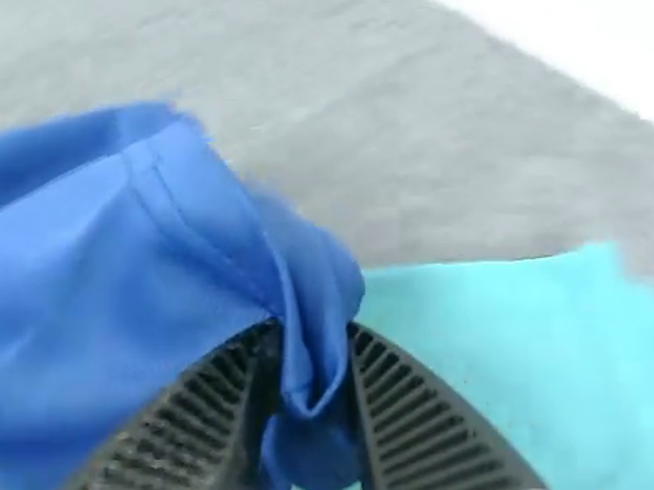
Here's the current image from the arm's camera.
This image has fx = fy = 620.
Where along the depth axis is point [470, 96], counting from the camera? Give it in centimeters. ~40 centimeters
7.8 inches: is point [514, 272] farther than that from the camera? Yes
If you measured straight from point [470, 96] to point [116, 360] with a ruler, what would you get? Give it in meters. ~0.32 meters
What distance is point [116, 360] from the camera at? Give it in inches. ~5 inches
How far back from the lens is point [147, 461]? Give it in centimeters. ~9 centimeters
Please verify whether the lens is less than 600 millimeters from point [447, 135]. Yes
